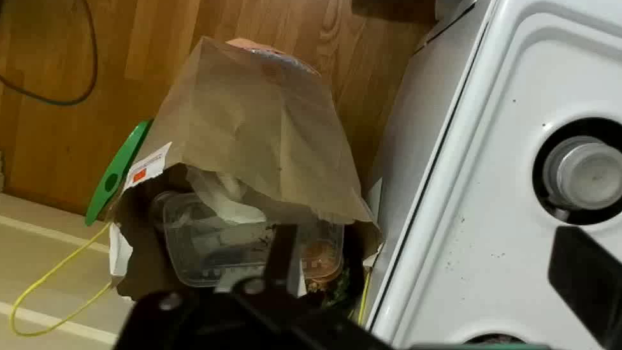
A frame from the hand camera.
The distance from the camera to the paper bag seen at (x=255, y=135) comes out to 551 millimeters.
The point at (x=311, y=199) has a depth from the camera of 538 millimeters.
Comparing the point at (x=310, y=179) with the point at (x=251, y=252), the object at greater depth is the point at (x=251, y=252).
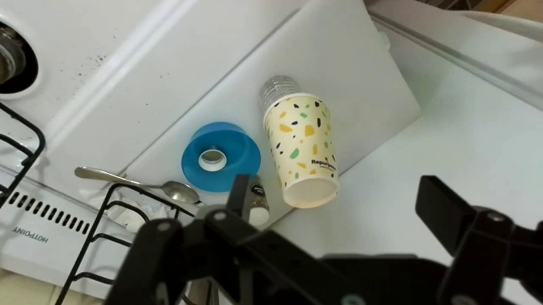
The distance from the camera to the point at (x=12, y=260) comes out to 424 millimeters.
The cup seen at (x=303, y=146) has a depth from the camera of 330 millimeters.
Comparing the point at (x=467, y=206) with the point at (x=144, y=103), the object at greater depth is the point at (x=144, y=103).
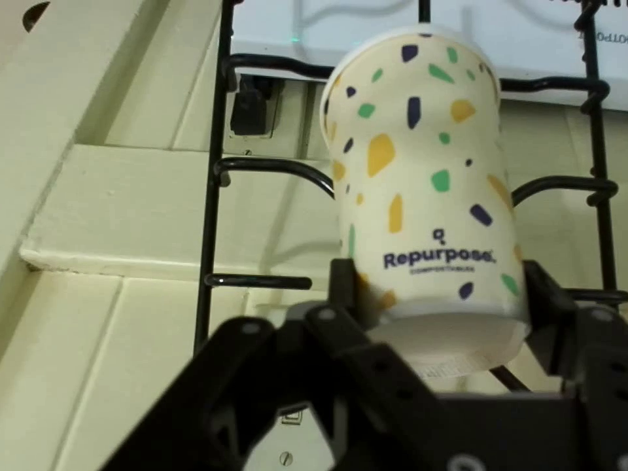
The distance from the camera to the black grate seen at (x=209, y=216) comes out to 262 millimeters.
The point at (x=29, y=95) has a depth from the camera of 413 millimeters.
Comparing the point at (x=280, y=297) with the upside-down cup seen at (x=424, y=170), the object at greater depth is the point at (x=280, y=297).
